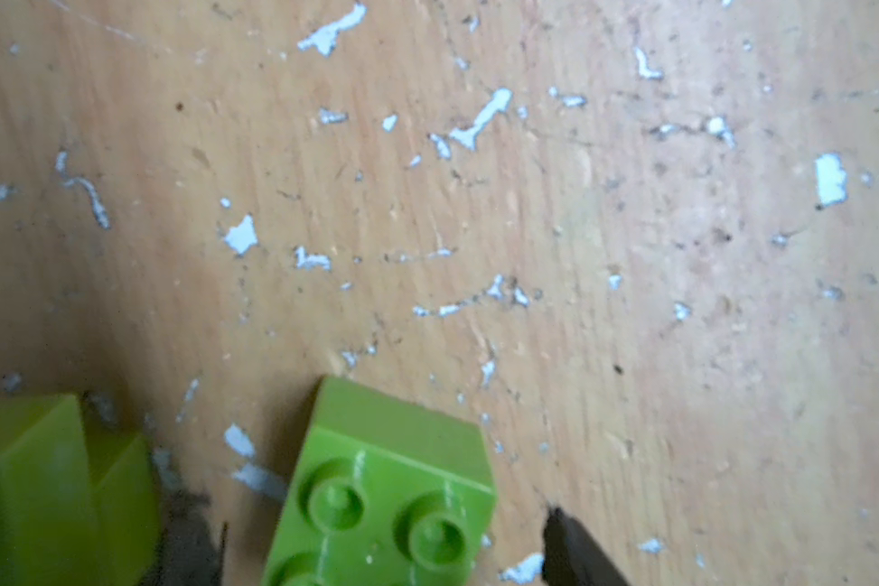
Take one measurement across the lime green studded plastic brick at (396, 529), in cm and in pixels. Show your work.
Actual span ≈ 3.0 cm
Endpoints: (288, 494), (476, 555)
Span in the image = √((476 − 288)² + (555 − 494)²) = 198 px
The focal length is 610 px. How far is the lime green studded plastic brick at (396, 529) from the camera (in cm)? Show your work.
Distance from the camera = focal length × actual span ÷ span in the image = 610 × 3.0 ÷ 198 = 9.2 cm
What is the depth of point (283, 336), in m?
0.111
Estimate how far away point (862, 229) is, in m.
0.106
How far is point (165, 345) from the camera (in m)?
0.112
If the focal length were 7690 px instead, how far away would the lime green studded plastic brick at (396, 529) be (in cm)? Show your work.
Distance from the camera = focal length × actual span ÷ span in the image = 7690 × 3.0 ÷ 198 = 116.5 cm
